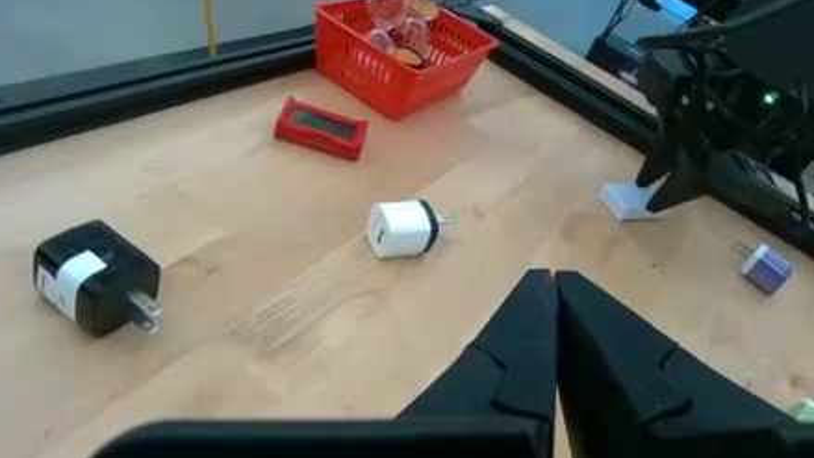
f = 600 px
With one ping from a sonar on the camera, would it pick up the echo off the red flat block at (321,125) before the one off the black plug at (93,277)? no
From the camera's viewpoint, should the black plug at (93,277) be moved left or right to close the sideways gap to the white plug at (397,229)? right
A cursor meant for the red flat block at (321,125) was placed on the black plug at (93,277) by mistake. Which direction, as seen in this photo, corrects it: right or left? right
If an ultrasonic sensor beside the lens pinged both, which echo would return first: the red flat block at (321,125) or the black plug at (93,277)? the black plug
